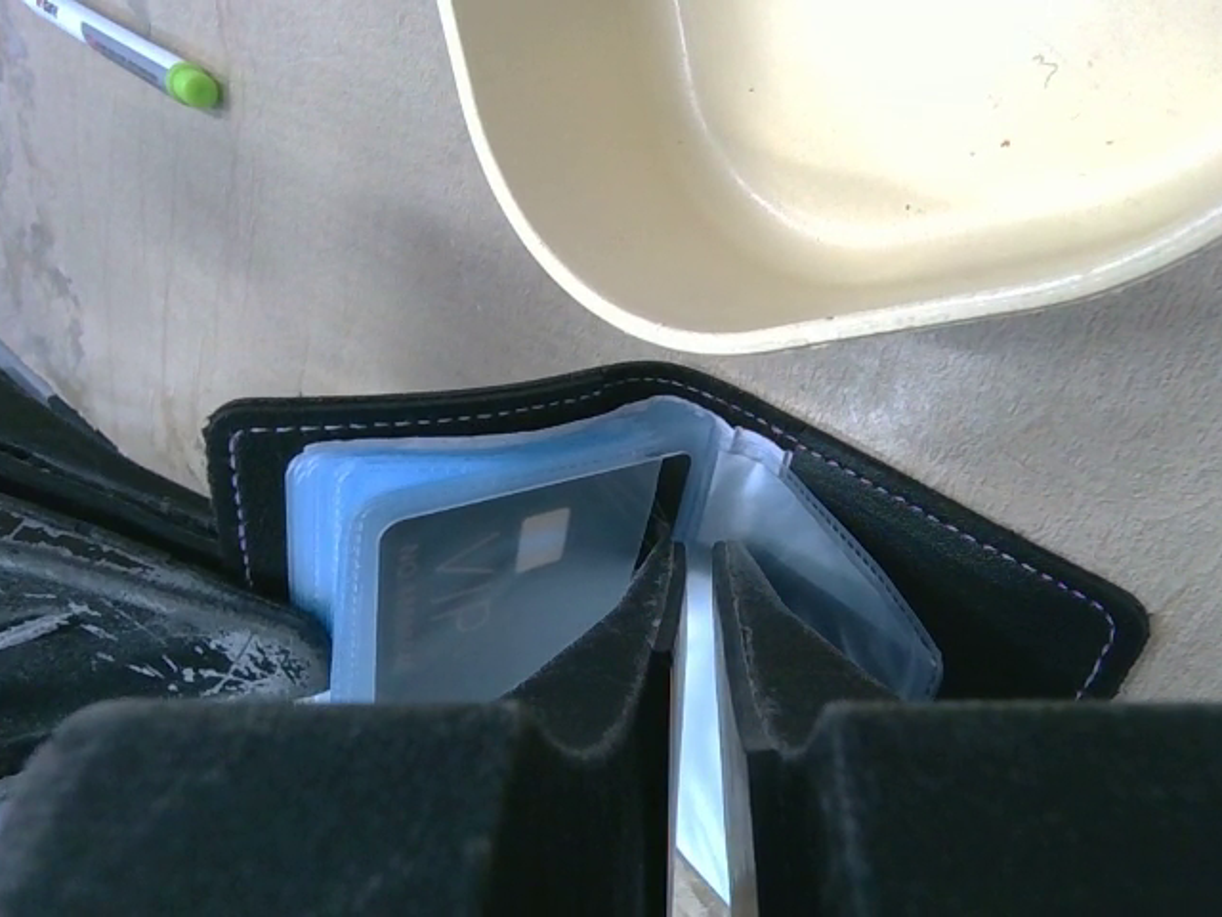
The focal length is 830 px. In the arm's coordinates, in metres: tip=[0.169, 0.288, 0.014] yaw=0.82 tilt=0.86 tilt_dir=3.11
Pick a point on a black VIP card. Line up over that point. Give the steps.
Black VIP card: pixel (505, 572)
Where the gripper would land: (723, 544)
Gap right in the picture ≈ -0.015 m
Gap up in the picture ≈ 0.003 m
Picture right, in the arm's axes = (cos(yaw), sin(yaw)) = (cos(0.82), sin(0.82)) = (0.682, 0.731)
Picture up, in the arm's axes = (-sin(yaw), cos(yaw)) = (-0.731, 0.682)
Move = gap right × picture right + gap up × picture up = -0.015 × (0.682, 0.731) + 0.003 × (-0.731, 0.682) = (-0.012, -0.009) m
New position = tip + move = (0.169, 0.288) + (-0.012, -0.009) = (0.157, 0.279) m
Distance to move = √((-0.012)² + (-0.009)²) = 0.015 m
Already lined up (within 0.02 m)? 0.015 < 0.02, so yes
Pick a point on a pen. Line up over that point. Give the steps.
Pen: pixel (178, 77)
Where the gripper would land: (723, 544)
Gap right in the picture ≈ -0.164 m
Gap up in the picture ≈ 0.095 m
Picture right, in the arm's axes = (cos(yaw), sin(yaw)) = (cos(0.82), sin(0.82)) = (0.682, 0.731)
Picture up, in the arm's axes = (-sin(yaw), cos(yaw)) = (-0.731, 0.682)
Move = gap right × picture right + gap up × picture up = -0.164 × (0.682, 0.731) + 0.095 × (-0.731, 0.682) = (-0.181, -0.055) m
New position = tip + move = (0.169, 0.288) + (-0.181, -0.055) = (-0.012, 0.233) m
Distance to move = √((-0.181)² + (-0.055)²) = 0.189 m
Already lined up (within 0.02 m)? 0.189 ≥ 0.02, so no
